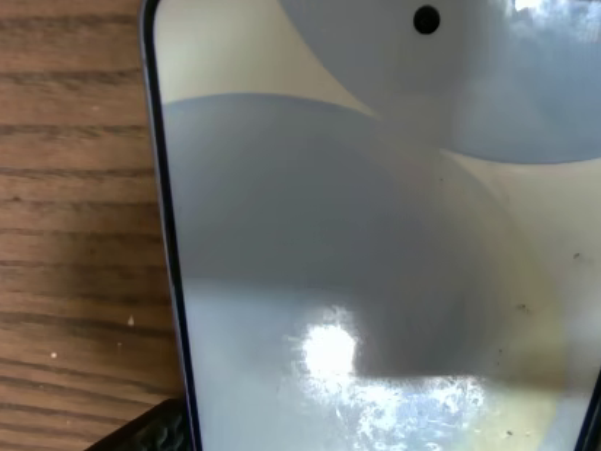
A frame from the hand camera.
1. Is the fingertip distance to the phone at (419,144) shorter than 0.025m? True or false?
False.
